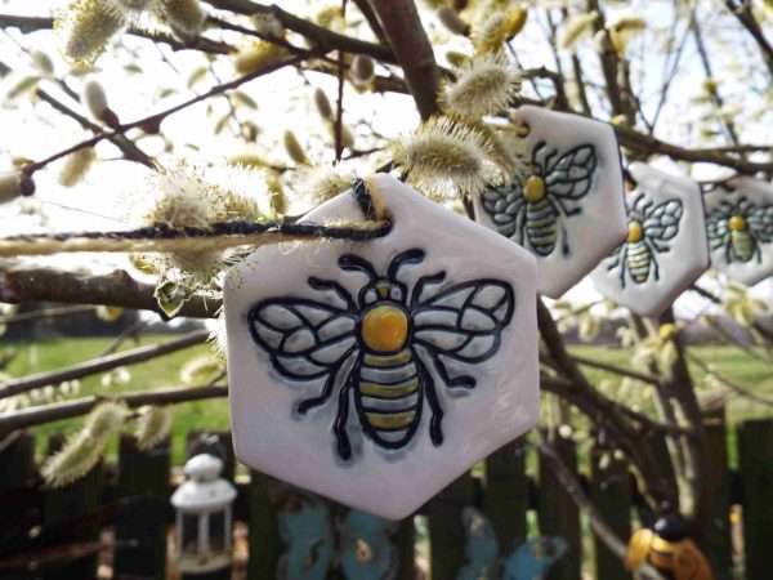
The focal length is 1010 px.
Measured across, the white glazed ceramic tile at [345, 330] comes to 3 inches.
